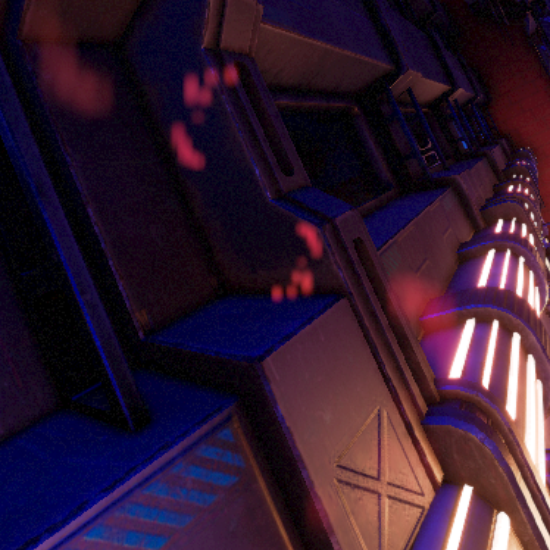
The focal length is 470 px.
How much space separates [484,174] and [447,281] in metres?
5.66

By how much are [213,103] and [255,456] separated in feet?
4.09

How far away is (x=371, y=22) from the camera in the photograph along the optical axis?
5641 mm

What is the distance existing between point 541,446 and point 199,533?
77.0 inches

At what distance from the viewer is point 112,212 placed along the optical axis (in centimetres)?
175

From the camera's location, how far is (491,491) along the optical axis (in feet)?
5.91

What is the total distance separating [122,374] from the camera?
4.60 feet

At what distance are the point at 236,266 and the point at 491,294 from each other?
210cm

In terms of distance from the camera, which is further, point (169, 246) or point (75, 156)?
point (169, 246)

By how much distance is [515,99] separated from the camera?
18.4 m

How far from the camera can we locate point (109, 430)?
4.72ft

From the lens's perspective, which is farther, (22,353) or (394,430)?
(394,430)

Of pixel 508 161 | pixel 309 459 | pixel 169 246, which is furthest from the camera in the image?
pixel 508 161

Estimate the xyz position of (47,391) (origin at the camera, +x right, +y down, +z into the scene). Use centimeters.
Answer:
(-76, 38, 163)

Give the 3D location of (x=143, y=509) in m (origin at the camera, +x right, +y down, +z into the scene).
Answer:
(-0.32, 0.55, 1.24)

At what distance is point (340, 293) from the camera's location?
1754 millimetres

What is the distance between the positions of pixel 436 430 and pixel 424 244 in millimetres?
2510

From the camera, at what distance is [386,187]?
5885 mm

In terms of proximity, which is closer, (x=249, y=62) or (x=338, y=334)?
(x=338, y=334)

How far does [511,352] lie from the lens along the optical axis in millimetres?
2868

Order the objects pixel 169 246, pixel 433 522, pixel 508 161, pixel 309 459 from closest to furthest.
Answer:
pixel 309 459
pixel 433 522
pixel 169 246
pixel 508 161

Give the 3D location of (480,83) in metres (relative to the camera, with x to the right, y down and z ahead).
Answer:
(8.30, -7.84, 18.36)

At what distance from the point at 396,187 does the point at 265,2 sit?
3380mm
